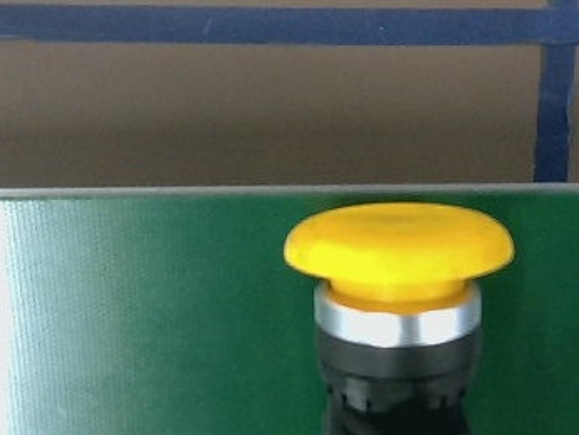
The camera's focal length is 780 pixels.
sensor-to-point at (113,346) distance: 16.2 cm.
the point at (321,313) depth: 14.1 cm.
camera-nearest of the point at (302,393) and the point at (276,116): The point at (302,393).
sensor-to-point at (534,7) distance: 21.6 cm.
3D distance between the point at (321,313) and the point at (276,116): 9.5 cm.
